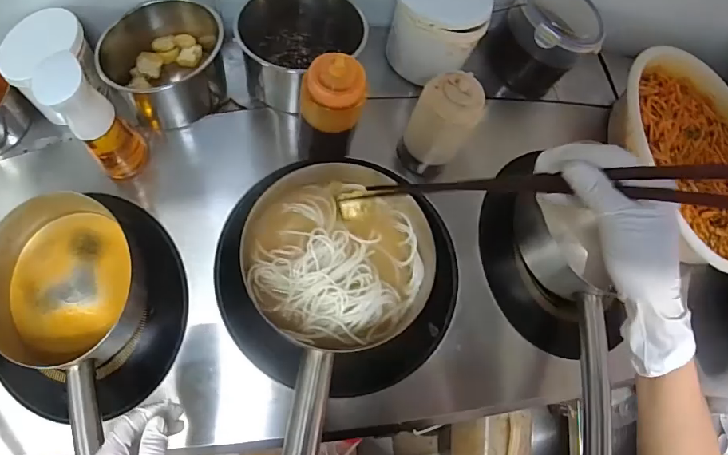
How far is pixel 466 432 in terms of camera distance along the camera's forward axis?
1103 millimetres

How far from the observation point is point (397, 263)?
0.568m

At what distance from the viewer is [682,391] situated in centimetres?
29.5

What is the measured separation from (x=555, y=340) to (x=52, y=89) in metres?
0.674

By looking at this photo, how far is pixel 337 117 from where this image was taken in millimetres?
511

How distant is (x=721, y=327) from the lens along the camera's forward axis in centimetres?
63.6

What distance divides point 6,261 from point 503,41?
2.484 feet

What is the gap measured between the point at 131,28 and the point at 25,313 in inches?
15.50

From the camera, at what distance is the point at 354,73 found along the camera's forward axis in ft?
1.542

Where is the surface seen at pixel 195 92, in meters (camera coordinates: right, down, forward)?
(-0.205, -0.179, 0.583)

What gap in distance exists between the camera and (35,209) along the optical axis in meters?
0.480

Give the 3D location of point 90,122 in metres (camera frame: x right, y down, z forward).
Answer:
(-0.269, -0.120, 0.438)

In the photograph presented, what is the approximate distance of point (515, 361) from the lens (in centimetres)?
125.0

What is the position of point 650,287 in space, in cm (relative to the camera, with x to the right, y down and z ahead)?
(18.5, 2.8, 27.5)

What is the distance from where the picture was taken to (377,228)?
576 millimetres
